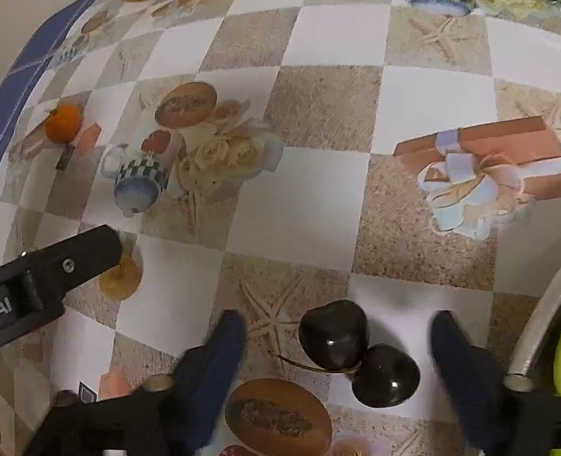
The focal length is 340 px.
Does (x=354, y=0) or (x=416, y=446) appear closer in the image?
(x=416, y=446)

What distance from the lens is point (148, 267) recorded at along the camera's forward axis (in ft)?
0.63

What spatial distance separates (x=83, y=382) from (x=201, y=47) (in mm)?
259

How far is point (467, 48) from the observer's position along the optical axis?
0.17 metres

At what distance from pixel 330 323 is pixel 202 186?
11.2cm

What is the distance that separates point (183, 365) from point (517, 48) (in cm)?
24.3

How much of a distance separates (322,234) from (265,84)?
0.11 metres

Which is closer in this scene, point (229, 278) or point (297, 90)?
point (229, 278)

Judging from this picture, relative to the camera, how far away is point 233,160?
19.3cm

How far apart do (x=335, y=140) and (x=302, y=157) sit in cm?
2.0

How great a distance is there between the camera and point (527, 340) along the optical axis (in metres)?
0.09

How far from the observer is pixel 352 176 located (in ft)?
0.55

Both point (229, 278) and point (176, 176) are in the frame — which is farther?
point (176, 176)

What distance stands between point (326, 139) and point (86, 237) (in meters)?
0.13

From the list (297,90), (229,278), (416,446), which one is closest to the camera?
(416,446)

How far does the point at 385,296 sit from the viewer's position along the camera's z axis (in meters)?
0.14

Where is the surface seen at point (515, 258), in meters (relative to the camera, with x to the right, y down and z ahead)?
(0.107, 0.014, 0.129)

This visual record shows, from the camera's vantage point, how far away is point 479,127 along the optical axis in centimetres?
15.1

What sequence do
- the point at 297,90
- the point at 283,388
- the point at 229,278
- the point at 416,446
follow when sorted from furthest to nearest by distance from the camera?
1. the point at 297,90
2. the point at 229,278
3. the point at 283,388
4. the point at 416,446

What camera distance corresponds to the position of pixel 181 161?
20.7 cm

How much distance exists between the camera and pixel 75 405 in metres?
0.07

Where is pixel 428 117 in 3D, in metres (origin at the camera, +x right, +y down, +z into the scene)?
(0.077, -0.059, 0.162)

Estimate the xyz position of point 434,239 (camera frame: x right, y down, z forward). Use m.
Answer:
(0.070, 0.006, 0.145)
